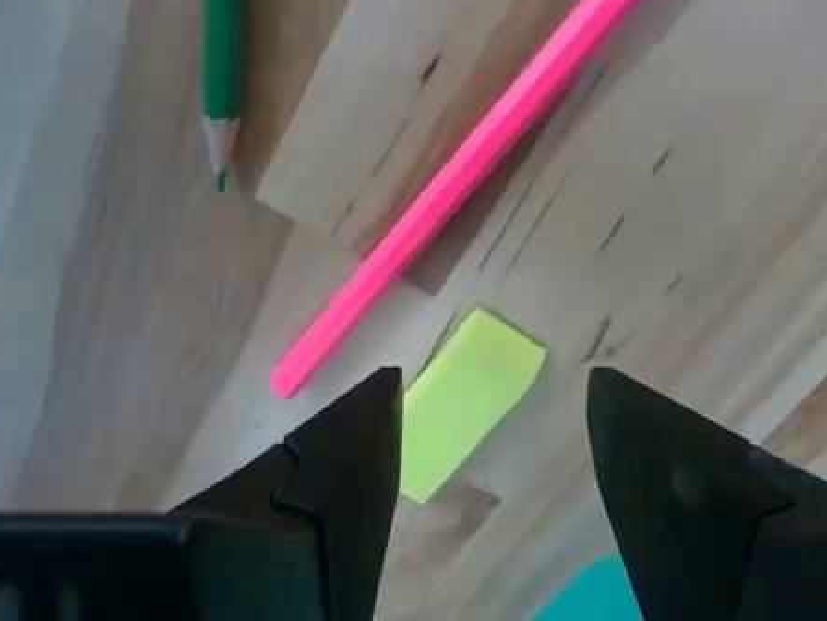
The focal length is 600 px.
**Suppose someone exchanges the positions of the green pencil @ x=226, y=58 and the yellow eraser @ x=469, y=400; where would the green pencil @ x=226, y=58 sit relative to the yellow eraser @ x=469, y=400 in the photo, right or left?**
right

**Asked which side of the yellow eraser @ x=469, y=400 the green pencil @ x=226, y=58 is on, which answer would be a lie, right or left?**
right

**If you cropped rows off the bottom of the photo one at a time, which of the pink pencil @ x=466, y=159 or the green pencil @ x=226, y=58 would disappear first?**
the pink pencil

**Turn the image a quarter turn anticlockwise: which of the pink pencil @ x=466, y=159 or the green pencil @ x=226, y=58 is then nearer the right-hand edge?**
the pink pencil

